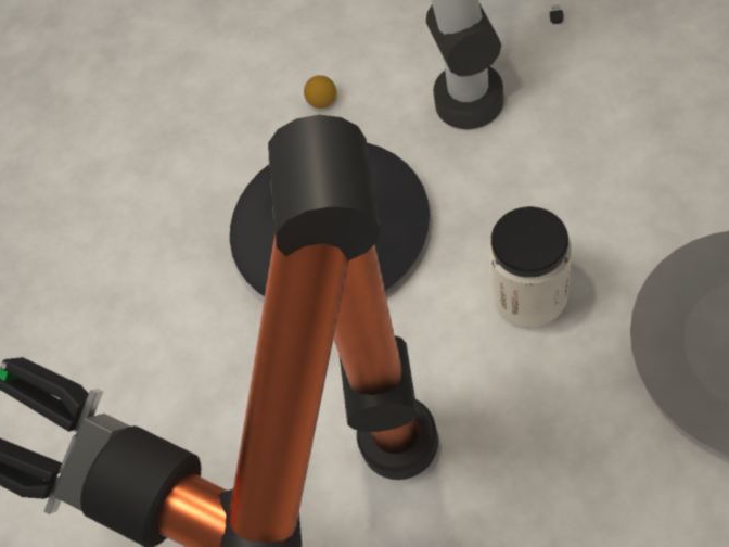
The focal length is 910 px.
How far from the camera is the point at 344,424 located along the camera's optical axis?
98.1 cm

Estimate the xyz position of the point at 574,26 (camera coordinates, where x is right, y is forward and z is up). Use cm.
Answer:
(28.0, 120.6, 32.9)

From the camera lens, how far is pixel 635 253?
102.6cm

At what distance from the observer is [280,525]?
63.2cm

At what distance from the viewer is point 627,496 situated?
2.938 feet

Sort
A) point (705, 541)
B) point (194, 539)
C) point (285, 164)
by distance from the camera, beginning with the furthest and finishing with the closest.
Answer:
point (705, 541), point (194, 539), point (285, 164)

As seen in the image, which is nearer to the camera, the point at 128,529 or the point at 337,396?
the point at 128,529

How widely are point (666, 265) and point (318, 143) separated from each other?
582 millimetres

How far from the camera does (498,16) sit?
1236 millimetres

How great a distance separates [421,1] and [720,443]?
722 mm

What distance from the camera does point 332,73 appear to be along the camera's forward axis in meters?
1.232

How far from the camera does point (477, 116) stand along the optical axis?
112.4 cm

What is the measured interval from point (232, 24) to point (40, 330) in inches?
20.03

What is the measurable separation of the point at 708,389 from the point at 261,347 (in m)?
0.548

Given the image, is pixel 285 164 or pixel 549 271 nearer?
pixel 285 164

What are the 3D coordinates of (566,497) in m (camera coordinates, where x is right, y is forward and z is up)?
(0.202, 0.905, -0.224)

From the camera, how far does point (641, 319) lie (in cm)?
96.8
